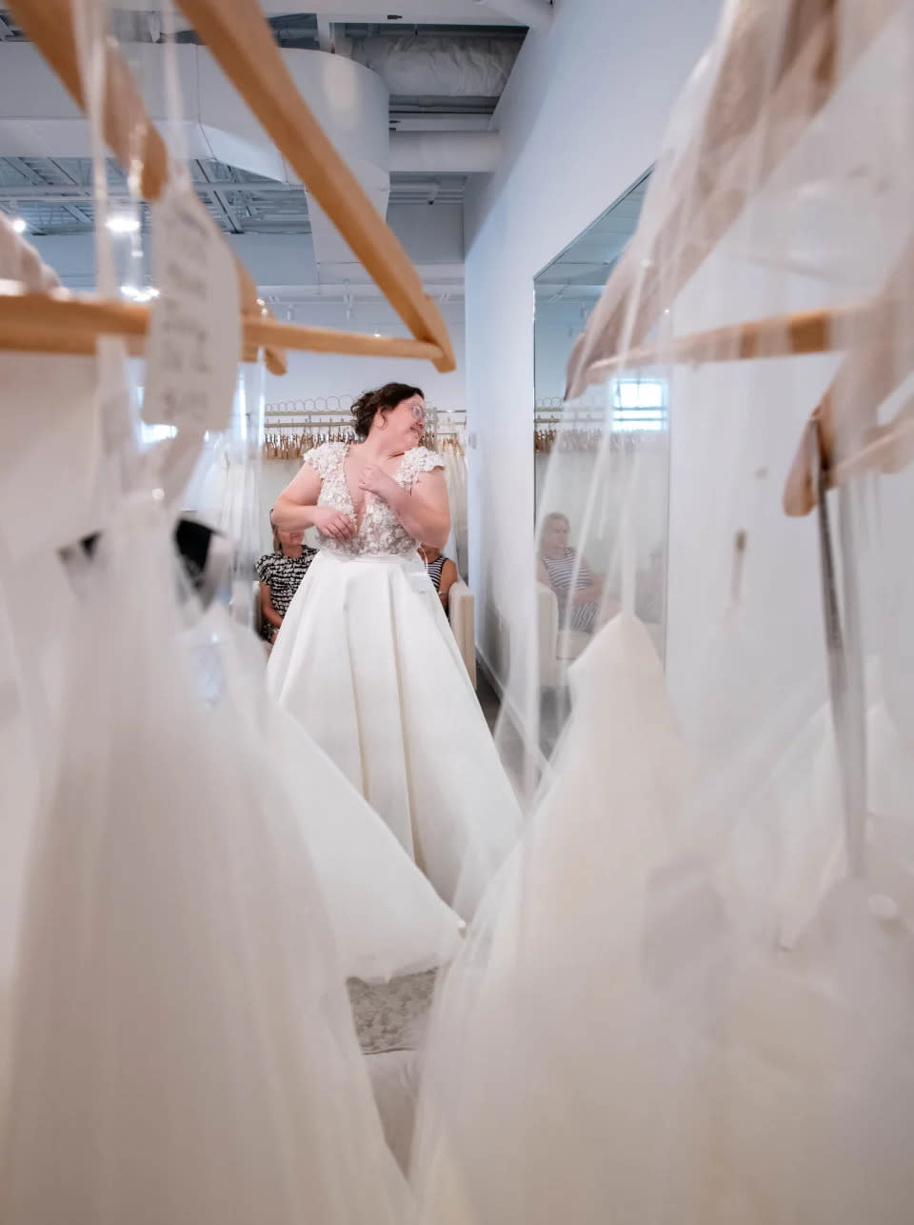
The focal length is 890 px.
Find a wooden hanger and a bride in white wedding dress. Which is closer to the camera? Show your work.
Wooden hanger: at (763, 337), depth ≈ 80.1 cm
Bride in white wedding dress: at (391, 648), depth ≈ 239.4 cm
Comparison: 80.1 < 239.4
Closer to the camera: wooden hanger
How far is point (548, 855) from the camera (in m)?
0.878
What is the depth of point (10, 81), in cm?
320.6
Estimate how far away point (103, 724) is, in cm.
75.1
